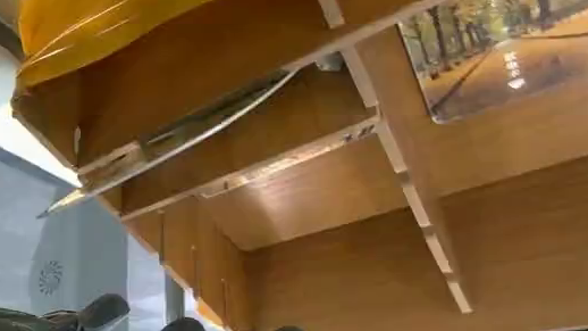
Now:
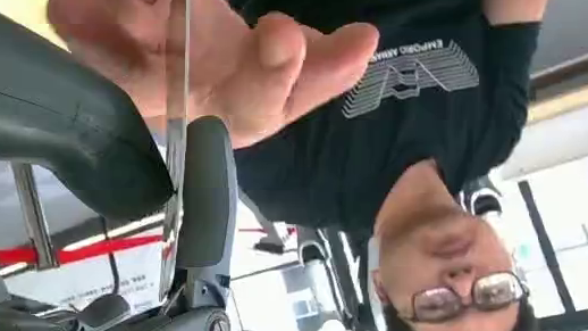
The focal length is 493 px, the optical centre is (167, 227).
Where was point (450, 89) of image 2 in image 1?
out of view
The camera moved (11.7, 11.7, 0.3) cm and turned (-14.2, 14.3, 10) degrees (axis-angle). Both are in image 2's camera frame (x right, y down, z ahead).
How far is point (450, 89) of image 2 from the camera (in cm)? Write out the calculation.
In image 1: out of view, so can't triangulate
Depth by eye: about 70.5 cm
